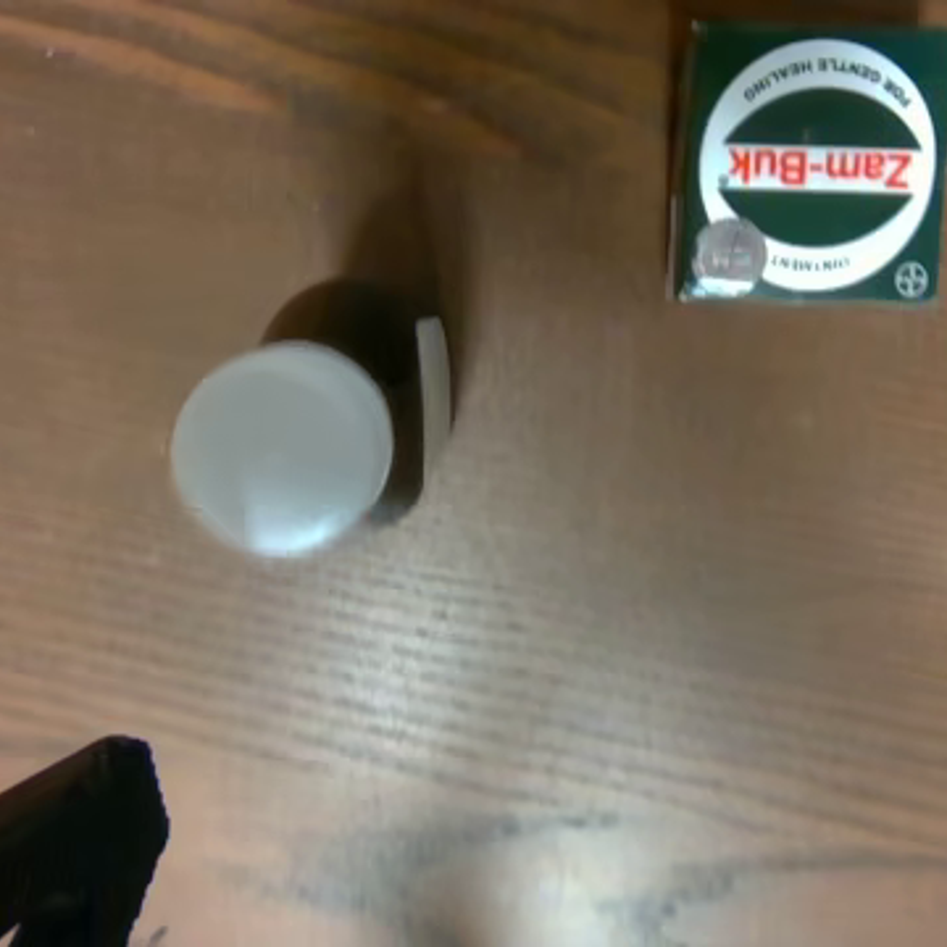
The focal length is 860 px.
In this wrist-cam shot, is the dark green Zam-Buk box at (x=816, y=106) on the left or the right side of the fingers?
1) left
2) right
2
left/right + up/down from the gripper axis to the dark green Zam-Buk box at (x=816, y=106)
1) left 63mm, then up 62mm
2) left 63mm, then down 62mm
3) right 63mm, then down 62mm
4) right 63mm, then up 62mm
4
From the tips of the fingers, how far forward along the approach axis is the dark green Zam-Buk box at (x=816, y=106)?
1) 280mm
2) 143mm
2
